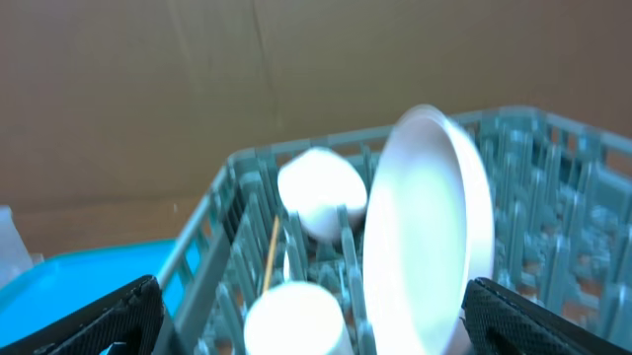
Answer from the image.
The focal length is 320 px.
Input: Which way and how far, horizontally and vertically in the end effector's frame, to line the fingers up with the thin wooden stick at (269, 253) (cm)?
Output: left: 6.0cm / down: 19.9cm
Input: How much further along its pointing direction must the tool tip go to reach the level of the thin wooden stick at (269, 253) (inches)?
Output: 10.7in
